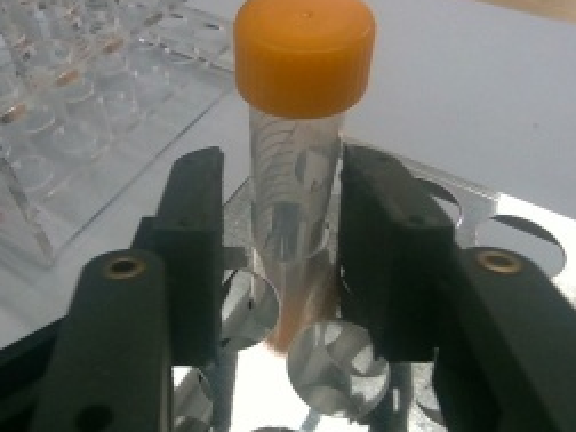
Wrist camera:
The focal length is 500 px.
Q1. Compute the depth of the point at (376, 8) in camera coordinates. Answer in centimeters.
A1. 33.8 cm

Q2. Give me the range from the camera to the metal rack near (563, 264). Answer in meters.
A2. 0.113 m

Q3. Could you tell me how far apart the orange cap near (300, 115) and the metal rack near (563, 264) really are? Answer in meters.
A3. 0.076 m

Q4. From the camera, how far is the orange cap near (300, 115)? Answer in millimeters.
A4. 69 mm

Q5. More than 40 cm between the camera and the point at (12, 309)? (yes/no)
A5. no

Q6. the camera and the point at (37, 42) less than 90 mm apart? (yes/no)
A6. no

